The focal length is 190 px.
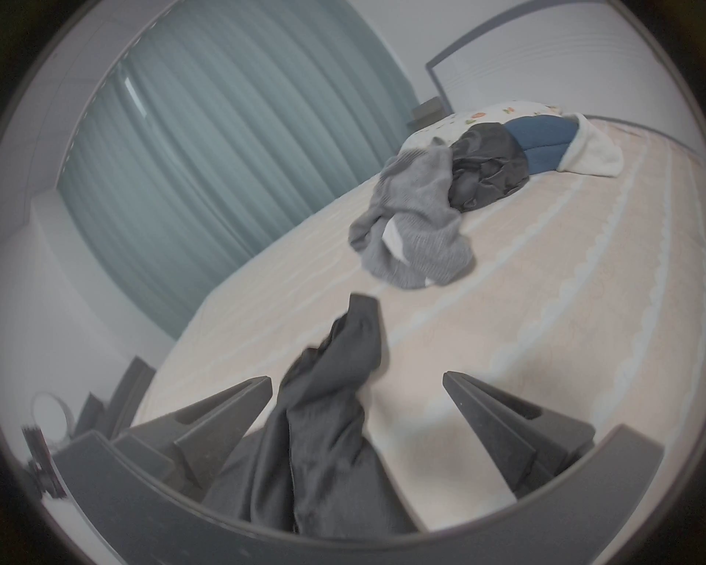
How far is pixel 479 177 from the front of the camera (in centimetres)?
22.9

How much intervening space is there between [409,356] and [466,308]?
66 millimetres

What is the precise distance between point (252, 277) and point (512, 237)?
0.782 metres

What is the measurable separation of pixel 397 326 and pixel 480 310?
0.078 meters

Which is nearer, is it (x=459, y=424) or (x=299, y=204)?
(x=459, y=424)

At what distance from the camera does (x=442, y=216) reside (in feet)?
0.568

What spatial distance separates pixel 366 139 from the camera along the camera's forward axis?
1119mm

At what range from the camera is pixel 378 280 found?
0.819 ft

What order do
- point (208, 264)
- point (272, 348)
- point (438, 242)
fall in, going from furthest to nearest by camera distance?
point (208, 264) > point (272, 348) > point (438, 242)

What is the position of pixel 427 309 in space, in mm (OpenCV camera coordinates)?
(73, 26, 176)

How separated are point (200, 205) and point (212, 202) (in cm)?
10.7

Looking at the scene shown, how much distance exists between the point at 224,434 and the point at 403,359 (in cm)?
13.6

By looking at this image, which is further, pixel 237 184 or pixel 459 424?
pixel 237 184

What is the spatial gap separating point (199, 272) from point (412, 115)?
214.2cm

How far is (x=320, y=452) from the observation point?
0.114 metres

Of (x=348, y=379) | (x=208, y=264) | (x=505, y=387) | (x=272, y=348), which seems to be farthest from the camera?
(x=208, y=264)

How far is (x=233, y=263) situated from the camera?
1413 mm

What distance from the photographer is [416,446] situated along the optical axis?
0.318 feet

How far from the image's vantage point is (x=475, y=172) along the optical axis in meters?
0.231

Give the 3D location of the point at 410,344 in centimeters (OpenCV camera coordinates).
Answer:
(5.1, 5.4, 15.9)

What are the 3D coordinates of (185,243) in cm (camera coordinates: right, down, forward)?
(-137.6, -32.5, 123.5)

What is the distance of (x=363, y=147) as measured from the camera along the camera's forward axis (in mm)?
1141
